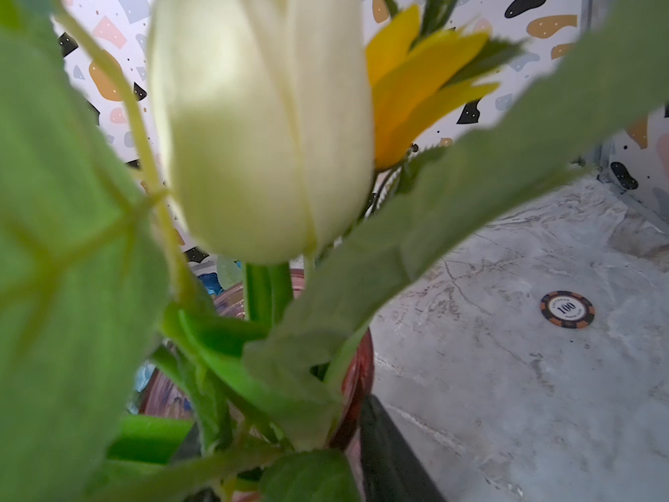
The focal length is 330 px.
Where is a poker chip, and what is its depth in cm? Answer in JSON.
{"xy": [568, 309], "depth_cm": 31.1}
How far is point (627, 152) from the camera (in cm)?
41.8
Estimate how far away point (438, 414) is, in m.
0.288
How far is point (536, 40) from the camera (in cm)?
41.6
